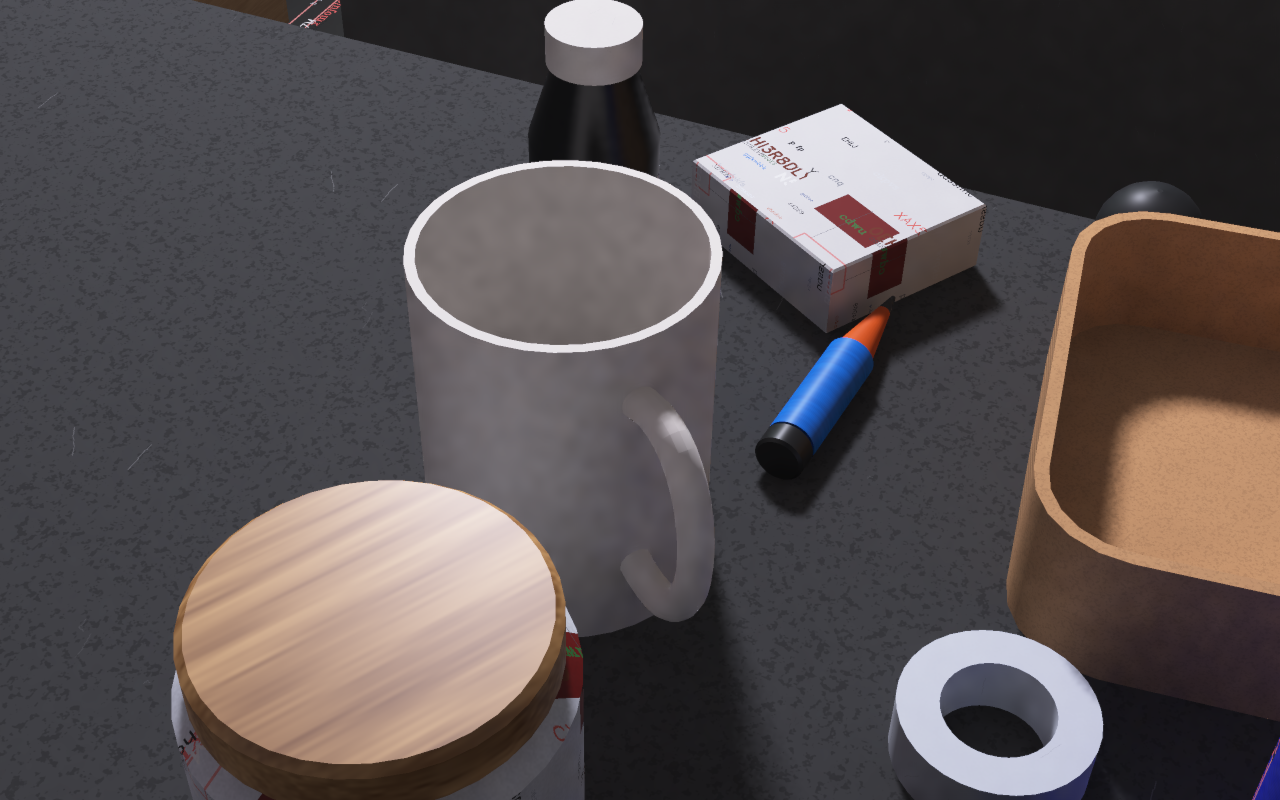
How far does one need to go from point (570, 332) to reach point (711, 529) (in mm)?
117

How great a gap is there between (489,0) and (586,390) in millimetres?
733

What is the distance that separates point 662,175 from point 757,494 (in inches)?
7.21

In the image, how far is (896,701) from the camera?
456 millimetres

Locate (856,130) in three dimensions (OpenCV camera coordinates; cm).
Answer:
(8.4, -10.5, 65.0)

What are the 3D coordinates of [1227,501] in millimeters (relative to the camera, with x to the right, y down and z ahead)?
(189, 33, 538)

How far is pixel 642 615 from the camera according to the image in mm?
500

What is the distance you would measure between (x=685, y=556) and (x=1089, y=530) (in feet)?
0.53

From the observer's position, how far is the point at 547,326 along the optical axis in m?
0.52

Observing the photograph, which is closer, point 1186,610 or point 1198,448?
point 1186,610

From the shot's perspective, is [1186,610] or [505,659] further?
[1186,610]

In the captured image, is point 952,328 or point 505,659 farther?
point 952,328

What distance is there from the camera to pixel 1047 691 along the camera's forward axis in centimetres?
46.0

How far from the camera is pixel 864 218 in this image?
0.61 metres

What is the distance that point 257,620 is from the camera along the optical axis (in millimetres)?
339

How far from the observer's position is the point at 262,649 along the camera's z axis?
33.4cm

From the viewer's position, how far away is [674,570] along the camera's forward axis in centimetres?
49.8
